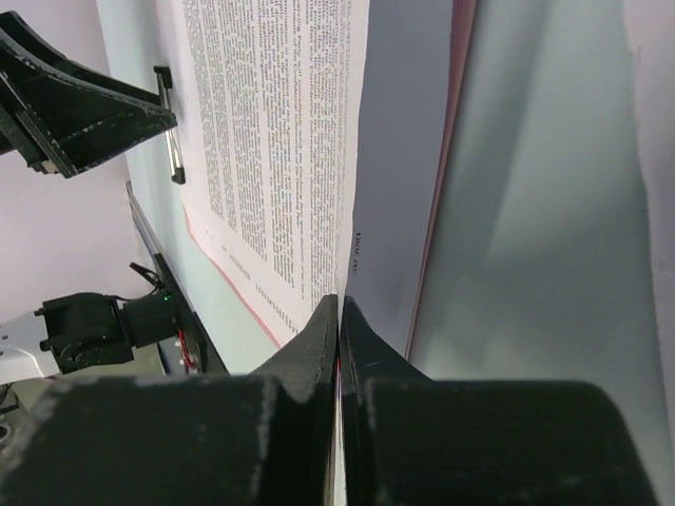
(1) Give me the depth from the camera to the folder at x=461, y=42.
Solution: about 10.2cm
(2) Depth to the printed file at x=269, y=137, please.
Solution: about 20.9cm
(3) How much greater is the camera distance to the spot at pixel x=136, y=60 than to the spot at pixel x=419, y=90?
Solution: about 30.3cm
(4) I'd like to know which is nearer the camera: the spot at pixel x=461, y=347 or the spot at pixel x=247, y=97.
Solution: the spot at pixel x=461, y=347
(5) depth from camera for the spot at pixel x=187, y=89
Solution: about 29.6cm
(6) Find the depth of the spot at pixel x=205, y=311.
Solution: about 44.8cm
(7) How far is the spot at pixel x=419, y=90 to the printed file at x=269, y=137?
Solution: about 10.9cm
